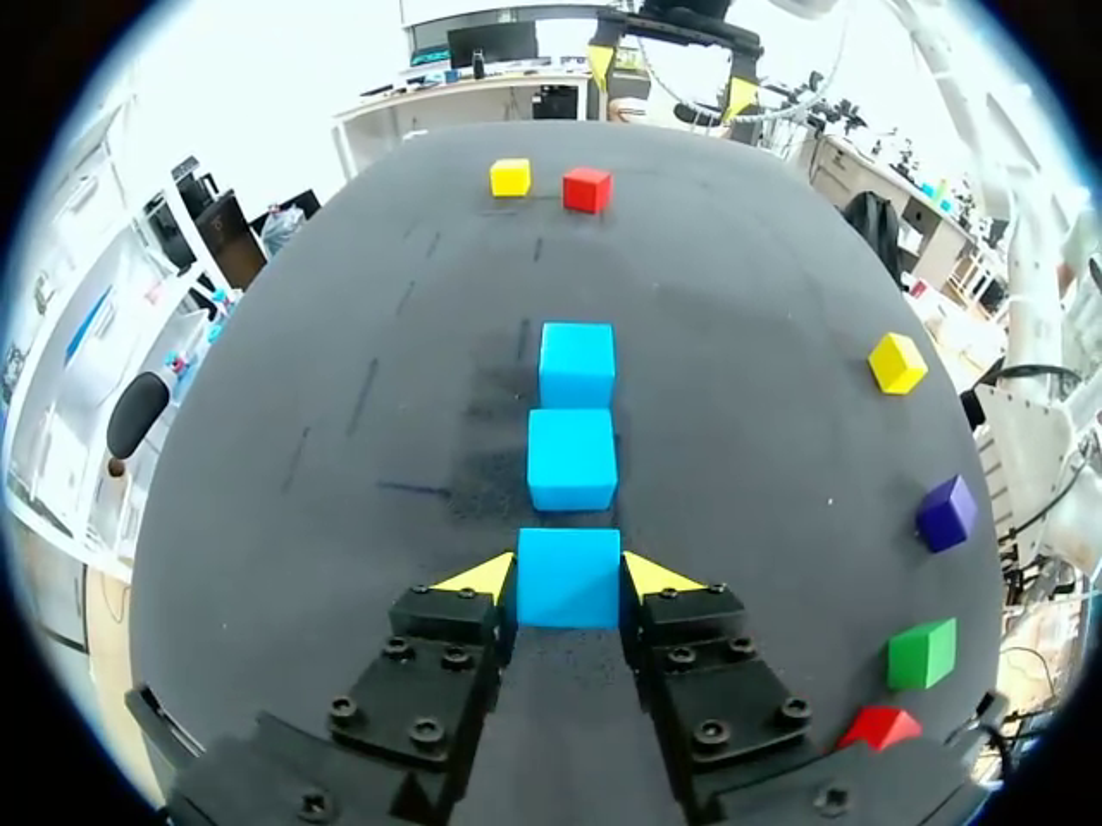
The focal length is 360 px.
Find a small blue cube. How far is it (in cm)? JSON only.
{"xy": [575, 351], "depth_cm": 14.9}
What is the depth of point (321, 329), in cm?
20.2
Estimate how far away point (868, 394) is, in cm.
17.7
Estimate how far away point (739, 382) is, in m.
0.178
